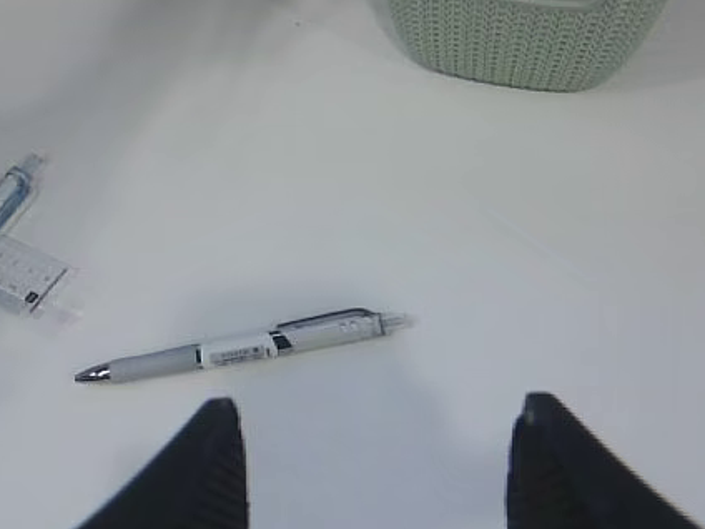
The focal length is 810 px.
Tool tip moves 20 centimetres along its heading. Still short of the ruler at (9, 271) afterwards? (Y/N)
Y
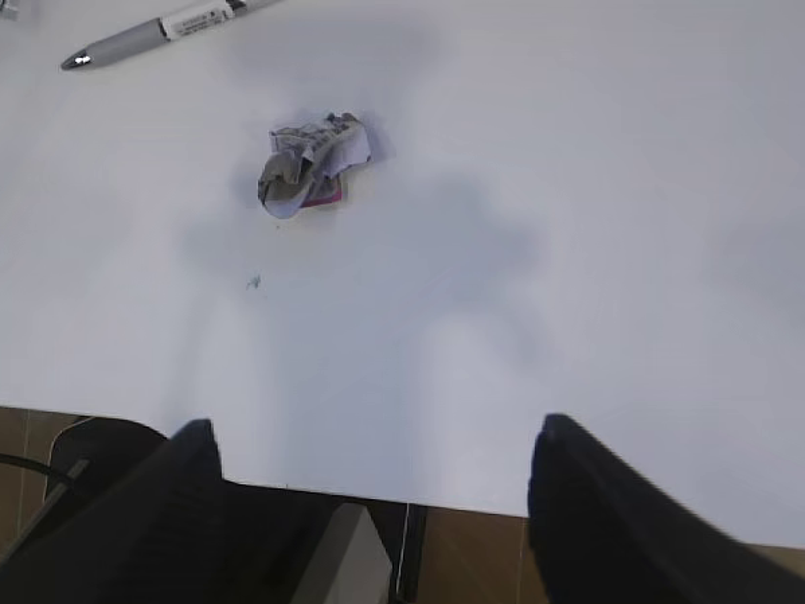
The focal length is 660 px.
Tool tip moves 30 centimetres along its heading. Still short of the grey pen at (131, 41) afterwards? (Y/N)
N
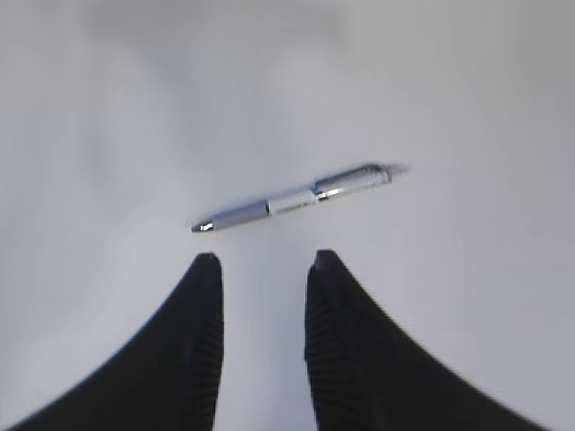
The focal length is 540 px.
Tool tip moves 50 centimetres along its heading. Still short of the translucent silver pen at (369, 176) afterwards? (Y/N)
N
